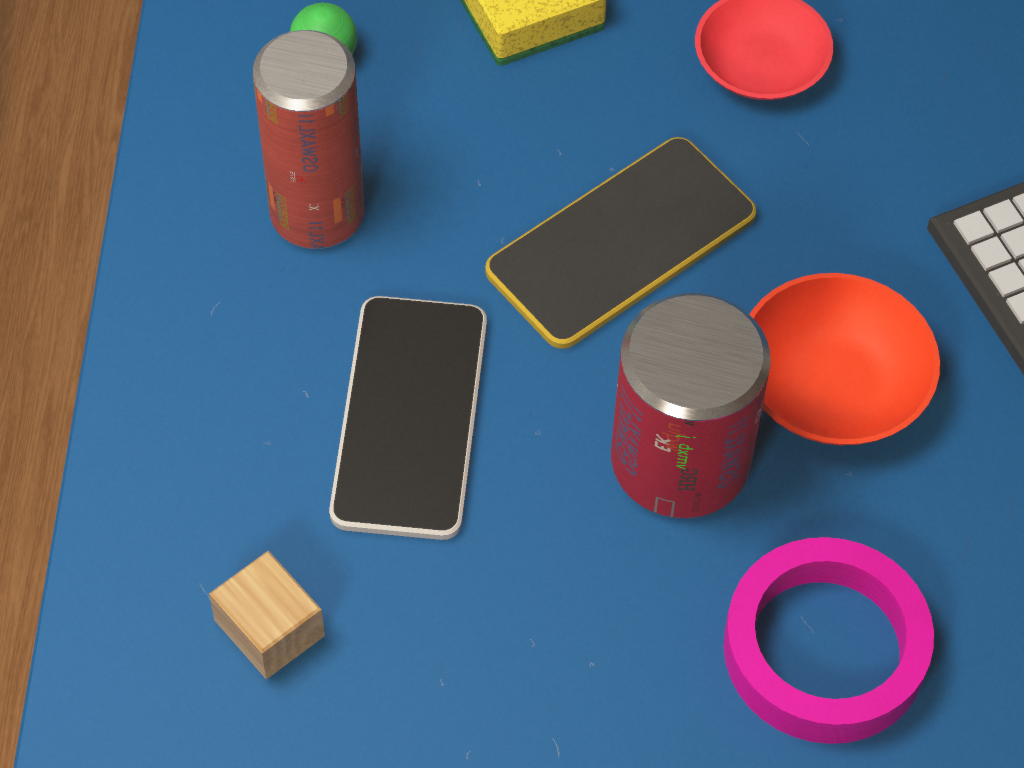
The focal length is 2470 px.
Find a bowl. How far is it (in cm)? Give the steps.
Location: (764, 47)
Endpoints: (696, 50), (832, 50)
Size in the image = 832 − 696 = 136 px
Physical size ≈ 7.9 cm
Distance = focal length × physical size / size in the image = 2470 × 7.9 / 136 = 143.5 cm
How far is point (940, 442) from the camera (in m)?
1.321
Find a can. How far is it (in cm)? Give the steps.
Location: (310, 138)
Endpoints: (261, 142), (359, 136)
Size in the image = √((359 − 261)² + (142 − 136)²) = 98 px
Physical size ≈ 5.2 cm
Distance = focal length × physical size / size in the image = 2470 × 5.2 / 98 = 131.1 cm
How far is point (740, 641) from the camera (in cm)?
123.3
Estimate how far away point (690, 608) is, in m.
1.268
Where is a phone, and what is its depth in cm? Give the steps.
Location: (409, 418)
Endpoints: (345, 409), (473, 425)
Size in the image = √((473 − 345)² + (425 − 409)²) = 129 px
Physical size ≈ 6.9 cm
Distance = focal length × physical size / size in the image = 2470 × 6.9 / 129 = 132.1 cm
